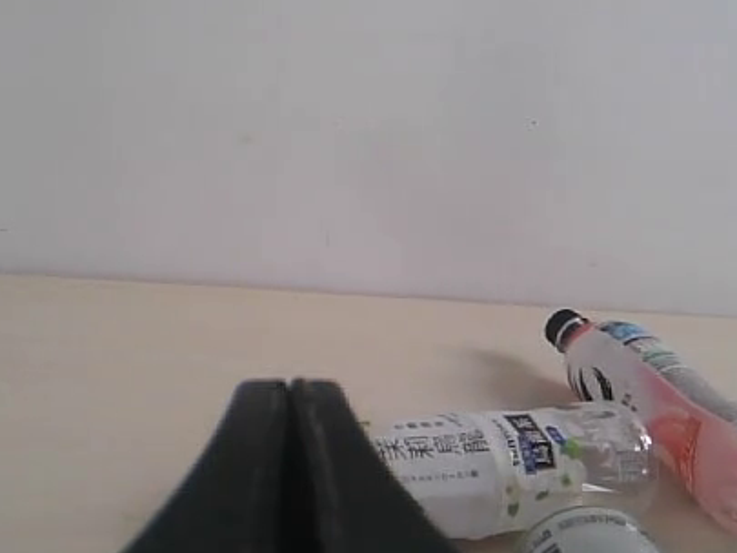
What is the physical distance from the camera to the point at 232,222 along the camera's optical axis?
69.4 centimetres

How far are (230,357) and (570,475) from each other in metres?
0.24

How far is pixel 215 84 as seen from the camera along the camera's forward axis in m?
0.64

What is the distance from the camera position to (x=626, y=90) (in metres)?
0.74

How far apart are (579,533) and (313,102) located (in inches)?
14.66

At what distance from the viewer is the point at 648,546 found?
41.7 centimetres

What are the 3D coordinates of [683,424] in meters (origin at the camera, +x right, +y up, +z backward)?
(0.180, -0.084, -0.548)

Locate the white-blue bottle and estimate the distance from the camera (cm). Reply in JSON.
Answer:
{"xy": [508, 468], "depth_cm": 47.2}

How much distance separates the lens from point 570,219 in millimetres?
788

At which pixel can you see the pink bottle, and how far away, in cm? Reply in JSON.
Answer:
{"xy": [683, 421], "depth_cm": 54.9}

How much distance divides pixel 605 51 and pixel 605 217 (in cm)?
15.0

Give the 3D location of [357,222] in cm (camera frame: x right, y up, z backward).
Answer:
(-0.9, 4.4, -72.7)

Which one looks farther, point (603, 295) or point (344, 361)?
point (603, 295)

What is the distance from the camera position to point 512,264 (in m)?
0.79

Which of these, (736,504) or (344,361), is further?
(344,361)

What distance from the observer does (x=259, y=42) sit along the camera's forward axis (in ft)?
2.06

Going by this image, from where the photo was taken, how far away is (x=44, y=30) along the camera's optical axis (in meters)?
0.58

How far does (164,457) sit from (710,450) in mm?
303

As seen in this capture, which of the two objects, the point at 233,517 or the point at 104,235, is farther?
the point at 104,235
